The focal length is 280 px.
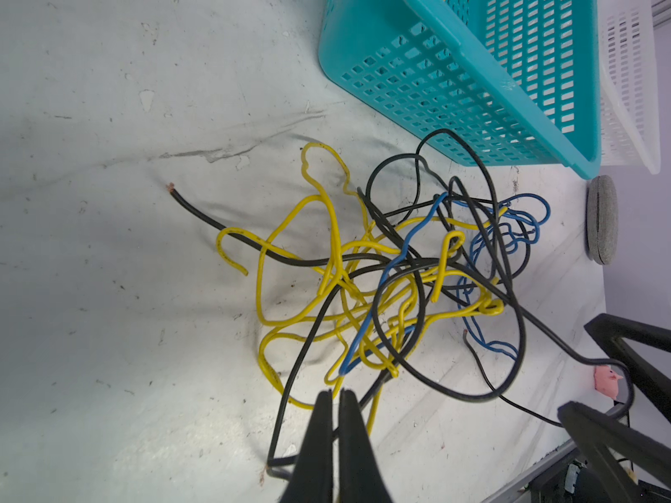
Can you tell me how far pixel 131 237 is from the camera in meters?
0.14

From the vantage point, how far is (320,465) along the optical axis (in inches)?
2.56

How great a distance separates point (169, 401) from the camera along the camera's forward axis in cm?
14.7

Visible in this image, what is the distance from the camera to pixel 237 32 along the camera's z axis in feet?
0.58

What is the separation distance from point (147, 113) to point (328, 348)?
0.17m

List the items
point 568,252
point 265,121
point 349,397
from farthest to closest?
point 568,252 > point 265,121 > point 349,397

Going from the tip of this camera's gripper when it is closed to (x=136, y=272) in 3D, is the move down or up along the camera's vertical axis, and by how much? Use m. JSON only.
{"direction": "up", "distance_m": 0.040}

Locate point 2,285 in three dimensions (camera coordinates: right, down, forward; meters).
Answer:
(-0.138, 0.013, 0.118)

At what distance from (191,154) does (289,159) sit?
6.0 cm

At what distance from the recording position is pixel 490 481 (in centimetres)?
29.4

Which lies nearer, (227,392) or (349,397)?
(349,397)

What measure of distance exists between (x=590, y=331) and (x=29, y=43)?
1.088 ft

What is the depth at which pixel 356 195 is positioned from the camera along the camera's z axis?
0.22 m

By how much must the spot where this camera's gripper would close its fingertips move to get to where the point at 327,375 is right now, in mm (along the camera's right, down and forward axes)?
(-6, 29, 99)

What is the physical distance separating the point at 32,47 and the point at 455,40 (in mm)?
191

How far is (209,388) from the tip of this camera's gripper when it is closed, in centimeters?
9.6

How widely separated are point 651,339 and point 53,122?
32.5cm

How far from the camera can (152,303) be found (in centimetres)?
14.6

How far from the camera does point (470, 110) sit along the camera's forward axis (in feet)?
0.64

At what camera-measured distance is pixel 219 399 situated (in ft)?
0.52

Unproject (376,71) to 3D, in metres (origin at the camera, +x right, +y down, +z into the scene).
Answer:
(0.027, -0.110, 0.183)

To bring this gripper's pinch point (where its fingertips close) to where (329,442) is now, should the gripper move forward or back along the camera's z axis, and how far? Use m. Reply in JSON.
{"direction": "back", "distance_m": 0.023}

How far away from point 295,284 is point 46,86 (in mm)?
151

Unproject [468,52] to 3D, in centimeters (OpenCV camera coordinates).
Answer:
(6.3, -8.8, 13.2)

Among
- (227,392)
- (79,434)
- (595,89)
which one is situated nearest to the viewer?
(79,434)
